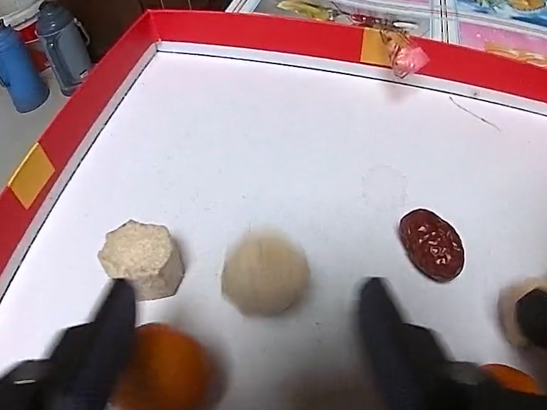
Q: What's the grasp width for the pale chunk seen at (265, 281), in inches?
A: 1.1in
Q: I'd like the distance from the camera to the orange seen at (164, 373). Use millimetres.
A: 107mm
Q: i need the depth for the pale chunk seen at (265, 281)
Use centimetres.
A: 13.1cm
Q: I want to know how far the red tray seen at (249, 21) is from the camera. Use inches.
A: 8.8in
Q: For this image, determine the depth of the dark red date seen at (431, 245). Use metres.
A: 0.141m
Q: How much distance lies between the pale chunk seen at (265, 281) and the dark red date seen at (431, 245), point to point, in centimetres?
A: 6.0cm
